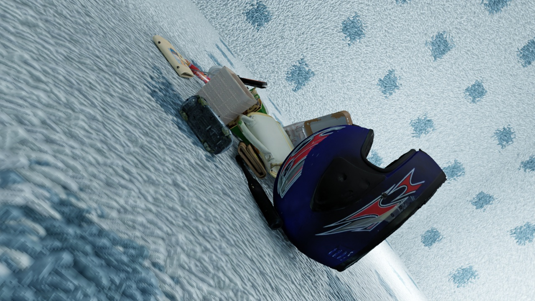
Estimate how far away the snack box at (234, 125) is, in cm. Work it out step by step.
Edges: (259, 96), (234, 136)
Actual size ≈ 12.4 cm
Apparent size = √((259 − 234)² + (136 − 96)²) = 47 px
Focal length ≈ 380 px
Distance = focal length × actual size / apparent size = 380 × 12.4 / 47 = 100.3 cm
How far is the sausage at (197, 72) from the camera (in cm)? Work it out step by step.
Edges: (184, 59), (210, 78)
Actual size ≈ 8.9 cm
Apparent size = √((210 − 184)² + (78 − 59)²) = 32 px
Distance = focal length × actual size / apparent size = 380 × 8.9 / 32 = 105.7 cm
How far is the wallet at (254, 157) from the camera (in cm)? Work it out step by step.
Edges: (239, 142), (265, 176)
Actual size ≈ 9.7 cm
Apparent size = √((265 − 239)² + (176 − 142)²) = 43 px
Distance = focal length × actual size / apparent size = 380 × 9.7 / 43 = 85.7 cm
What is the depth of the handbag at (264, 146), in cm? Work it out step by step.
Edges: (260, 112), (260, 178)
Actual size ≈ 14.9 cm
Apparent size = 178 − 112 = 66 px
Distance = focal length × actual size / apparent size = 380 × 14.9 / 66 = 85.8 cm
